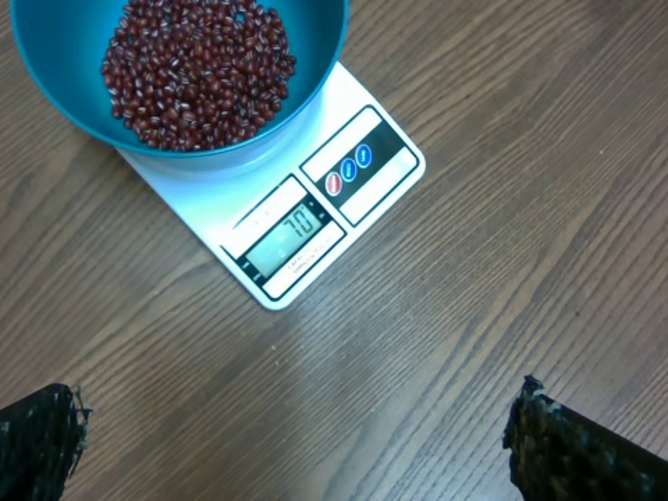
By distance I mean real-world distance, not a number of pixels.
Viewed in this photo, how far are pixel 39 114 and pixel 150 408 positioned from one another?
21.8cm

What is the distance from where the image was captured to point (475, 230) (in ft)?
1.10

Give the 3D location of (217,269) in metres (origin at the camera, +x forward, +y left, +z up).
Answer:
(0.306, 0.080, -0.013)

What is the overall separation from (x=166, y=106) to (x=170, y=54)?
3.3 centimetres

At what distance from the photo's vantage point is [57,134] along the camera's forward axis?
0.30 metres

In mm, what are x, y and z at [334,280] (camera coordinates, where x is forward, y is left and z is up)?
(317, 0, -21)

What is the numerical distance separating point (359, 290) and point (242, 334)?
0.283 ft

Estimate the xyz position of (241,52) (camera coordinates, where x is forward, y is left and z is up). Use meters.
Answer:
(0.274, 0.057, 0.122)

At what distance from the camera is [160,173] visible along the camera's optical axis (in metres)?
0.28

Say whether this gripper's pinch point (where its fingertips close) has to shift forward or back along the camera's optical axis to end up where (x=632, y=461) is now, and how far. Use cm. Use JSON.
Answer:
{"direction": "back", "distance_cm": 2.7}

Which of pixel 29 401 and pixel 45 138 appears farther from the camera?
pixel 45 138

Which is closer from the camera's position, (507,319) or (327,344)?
(327,344)

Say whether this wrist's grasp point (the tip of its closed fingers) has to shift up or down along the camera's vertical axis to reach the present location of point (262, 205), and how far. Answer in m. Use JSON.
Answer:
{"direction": "up", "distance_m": 0.064}

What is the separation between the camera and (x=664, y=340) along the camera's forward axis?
13.65 inches

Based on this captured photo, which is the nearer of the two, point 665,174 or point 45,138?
point 45,138

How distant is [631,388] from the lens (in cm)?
33.9

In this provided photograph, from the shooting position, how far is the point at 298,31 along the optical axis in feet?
0.93

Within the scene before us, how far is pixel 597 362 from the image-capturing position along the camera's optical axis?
13.28 inches

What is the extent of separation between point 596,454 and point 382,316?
246 millimetres

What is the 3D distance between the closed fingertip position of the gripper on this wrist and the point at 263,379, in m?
0.22

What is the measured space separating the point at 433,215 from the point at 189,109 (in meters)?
0.18

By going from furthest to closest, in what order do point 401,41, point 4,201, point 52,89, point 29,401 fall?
point 401,41, point 4,201, point 52,89, point 29,401

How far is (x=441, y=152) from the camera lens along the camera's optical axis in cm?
33.9

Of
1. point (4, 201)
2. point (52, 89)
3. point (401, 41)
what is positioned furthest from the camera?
point (401, 41)

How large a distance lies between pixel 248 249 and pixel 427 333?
138 mm

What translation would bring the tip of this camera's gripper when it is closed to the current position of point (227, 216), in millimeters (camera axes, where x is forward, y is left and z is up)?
(195, 61, 56)

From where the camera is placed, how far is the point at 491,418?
1.055 ft
